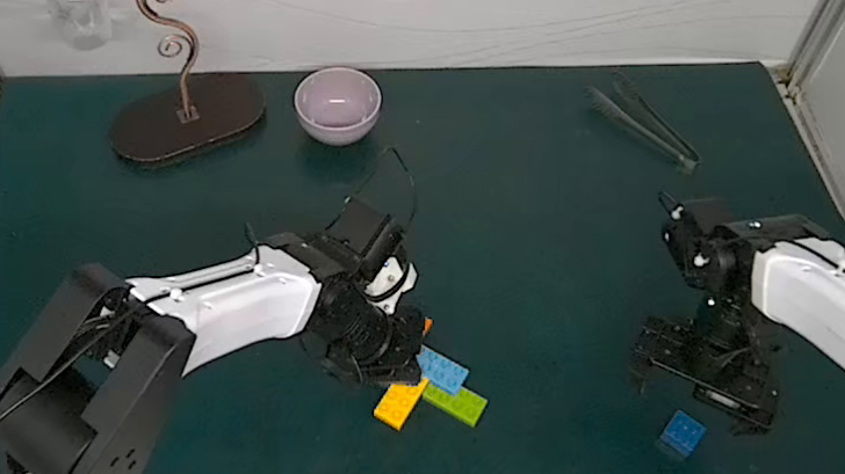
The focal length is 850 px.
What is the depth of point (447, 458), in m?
0.892
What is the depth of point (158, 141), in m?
1.134
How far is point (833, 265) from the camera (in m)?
0.612
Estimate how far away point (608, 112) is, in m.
1.184
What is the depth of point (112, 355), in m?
0.554
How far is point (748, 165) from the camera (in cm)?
114.8
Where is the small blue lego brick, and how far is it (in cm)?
(683, 432), 88.6 cm
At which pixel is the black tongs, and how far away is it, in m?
(664, 138), 1.154 m
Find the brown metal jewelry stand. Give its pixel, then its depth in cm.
(158, 131), 114.3 cm
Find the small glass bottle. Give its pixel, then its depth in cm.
(82, 14), 99.6 cm
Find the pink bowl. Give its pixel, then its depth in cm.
(336, 107), 115.9 cm
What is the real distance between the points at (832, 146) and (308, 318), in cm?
90.4
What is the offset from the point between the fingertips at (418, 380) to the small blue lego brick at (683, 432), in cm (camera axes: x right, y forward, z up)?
27.5, -2.3, -4.8
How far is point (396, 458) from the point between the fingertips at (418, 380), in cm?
8.2
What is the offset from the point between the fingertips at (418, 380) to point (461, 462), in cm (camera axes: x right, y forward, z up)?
4.4, -1.7, -8.2
